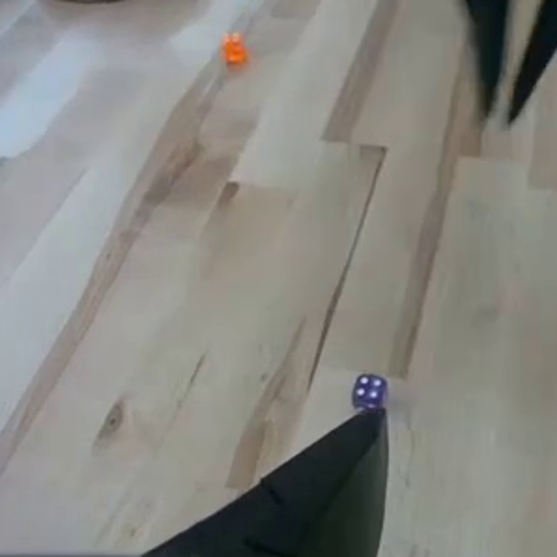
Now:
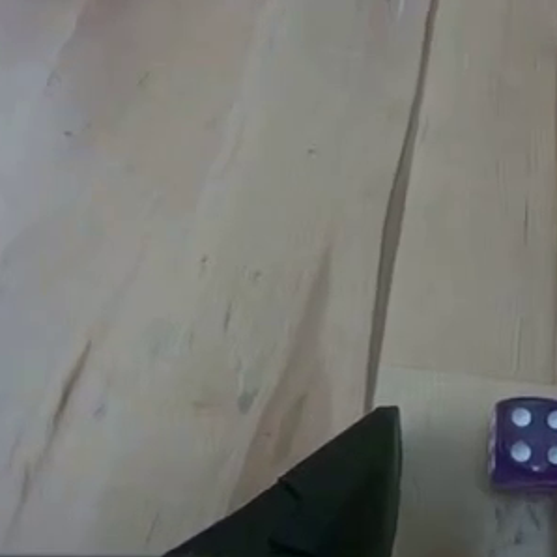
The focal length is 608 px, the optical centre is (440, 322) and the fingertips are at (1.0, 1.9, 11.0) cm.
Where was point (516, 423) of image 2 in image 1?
[362, 382]
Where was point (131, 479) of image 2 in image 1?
[218, 403]
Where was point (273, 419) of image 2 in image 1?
[272, 386]
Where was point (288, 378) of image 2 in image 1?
[280, 370]
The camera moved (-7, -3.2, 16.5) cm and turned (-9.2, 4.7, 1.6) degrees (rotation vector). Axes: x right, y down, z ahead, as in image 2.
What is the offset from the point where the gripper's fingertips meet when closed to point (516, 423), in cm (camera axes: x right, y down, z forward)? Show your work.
Match in image 1: (362, 382)
Lens distortion: small
Without the rotation = (362, 382) rotated by (9.2, -4.7, -1.6) degrees = (311, 287)
Shift in x = 311 - 516 = -205 px
Pixels from centre = 311 - 440 = -129 px
Depth = (focal length × move right - pixels from centre × move ahead) / shift = (608 × (-7) - (-129) × 16.5) / (-205) = (-4256 - (-2128.5)) / (-205) = -2127.5 / (-205) = 10.4 cm
Right of the camera = (x - centre x) × depth / focal length = (516 - 440) × 10.4 / 608 = 1.3 cm
Down from the camera = (y - centre y) × depth / focal length = (423 - 322) × 10.4 / 608 = 1.7 cm
From the fingertips = (right, down, depth) - fingertips = (1.3, 1.7, 10.4) - (1.0, 1.9, 11.0) = (0.3, -0.2, -0.6) cm
Between the fingers? yes
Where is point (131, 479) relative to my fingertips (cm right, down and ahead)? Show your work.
Match in image 1: (218, 403)
Lens distortion: small
Without the rotation = (218, 403) rotated by (9.2, -4.7, -1.6) degrees = (163, 313)
Shift in y = 313 - 479 = -166 px
Pixels from centre = 313 - 322 = -9 px
Depth = (focal length × move down - pixels from centre × move ahead) / shift = (608 × (-3.2) - (-9) × 16.5) / (-166) = (-1945.6 - (-148.5)) / (-166) = -1797.1 / (-166) = 10.8 cm
Right of the camera = (x - centre x) × depth / focal length = (131 - 440) × 10.8 / 608 = -5.5 cm
Down from the camera = (y - centre y) × depth / focal length = (479 - 322) × 10.8 / 608 = 2.8 cm
From the fingertips = (right, down, depth) - fingertips = (-5.5, 2.8, 10.8) - (1.0, 1.9, 11.0) = (-6.5, 0.9, -0.2) cm
Between the fingers? no
